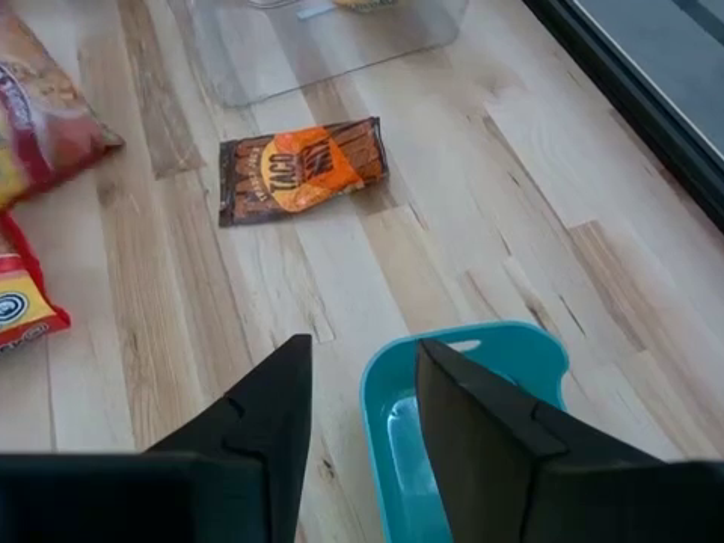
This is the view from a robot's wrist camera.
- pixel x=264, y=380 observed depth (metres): 0.080
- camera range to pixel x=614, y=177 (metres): 0.372
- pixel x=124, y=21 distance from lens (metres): 0.441
